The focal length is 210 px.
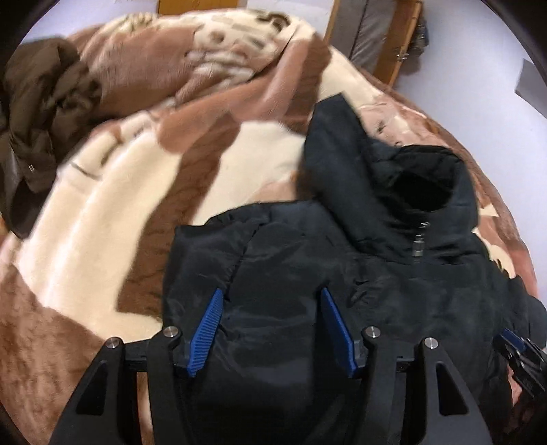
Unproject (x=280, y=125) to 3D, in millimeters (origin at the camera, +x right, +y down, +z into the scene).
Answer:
(18, -191, 334)

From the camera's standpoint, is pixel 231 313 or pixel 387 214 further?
pixel 387 214

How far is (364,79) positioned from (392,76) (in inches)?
54.41

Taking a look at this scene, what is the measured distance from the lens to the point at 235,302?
4.67 inches

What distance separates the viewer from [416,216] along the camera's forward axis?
0.634 feet

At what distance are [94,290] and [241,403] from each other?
17.8 centimetres

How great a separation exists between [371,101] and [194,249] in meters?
0.54

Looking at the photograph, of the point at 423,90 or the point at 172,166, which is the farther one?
the point at 423,90

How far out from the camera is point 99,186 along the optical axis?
7.84 inches

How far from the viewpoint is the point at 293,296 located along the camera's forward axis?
119 millimetres

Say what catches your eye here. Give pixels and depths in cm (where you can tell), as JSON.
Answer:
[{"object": "dark brown garment", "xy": [44, 113]}, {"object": "black hooded puffer jacket", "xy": [359, 274], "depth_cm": 14.9}]

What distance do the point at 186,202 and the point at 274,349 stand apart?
19.0 centimetres

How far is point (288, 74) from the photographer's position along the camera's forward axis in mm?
361

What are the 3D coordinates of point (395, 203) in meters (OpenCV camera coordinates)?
(0.137, -0.035, 0.200)

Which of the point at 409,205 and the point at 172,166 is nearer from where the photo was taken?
the point at 409,205

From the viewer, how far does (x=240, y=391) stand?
0.08 metres

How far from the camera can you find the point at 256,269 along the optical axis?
0.427 feet

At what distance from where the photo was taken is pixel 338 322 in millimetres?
81
